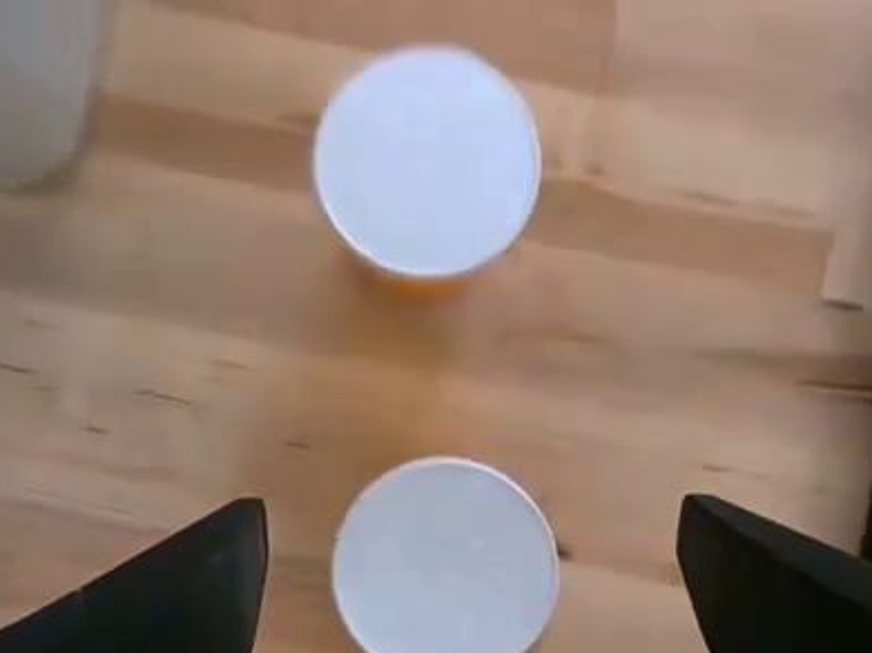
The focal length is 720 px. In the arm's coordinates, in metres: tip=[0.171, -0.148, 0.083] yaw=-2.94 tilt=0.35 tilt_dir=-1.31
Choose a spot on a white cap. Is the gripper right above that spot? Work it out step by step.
White cap: at (447, 556)
Going straight down, the gripper lands at: (472, 498)
Offset right in the image ≈ -0.004 m
Offset up in the image ≈ -0.010 m
Image right, in the arm's axes = (cos(yaw), sin(yaw)) = (cos(-2.94), sin(-2.94)) = (-0.980, -0.200)
Image up, in the arm's axes = (-sin(yaw), cos(yaw)) = (0.200, -0.980)
Move = offset right * image right + offset up * image up = -0.004 * (-0.980, -0.200) + (-0.010) * (0.200, -0.980) = (0.002, 0.011) m
Target = tip + move = (0.171, -0.148) + (0.002, 0.011) = (0.173, -0.137) m
Distance to move = sqrt(0.002^2 + 0.011^2) = 0.011 m
Lined up (within 0.02 m)? 0.011 < 0.02, so yes
